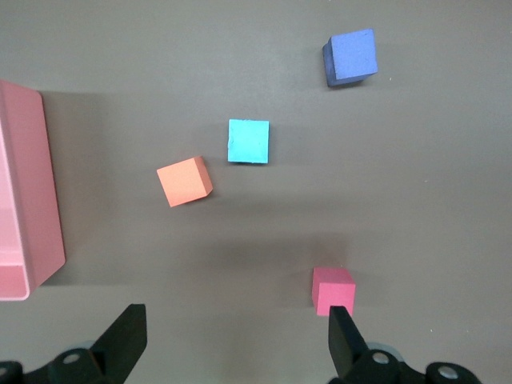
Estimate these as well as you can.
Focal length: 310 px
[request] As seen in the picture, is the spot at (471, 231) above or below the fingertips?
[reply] Above
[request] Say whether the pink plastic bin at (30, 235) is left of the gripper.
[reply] Yes
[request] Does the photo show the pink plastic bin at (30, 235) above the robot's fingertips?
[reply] Yes
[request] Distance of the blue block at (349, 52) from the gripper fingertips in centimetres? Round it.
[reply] 39
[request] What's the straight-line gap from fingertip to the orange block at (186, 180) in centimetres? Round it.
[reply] 32
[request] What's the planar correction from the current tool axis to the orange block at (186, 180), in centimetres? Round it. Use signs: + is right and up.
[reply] [-10, 6]
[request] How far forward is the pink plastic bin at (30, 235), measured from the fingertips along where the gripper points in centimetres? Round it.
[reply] 29
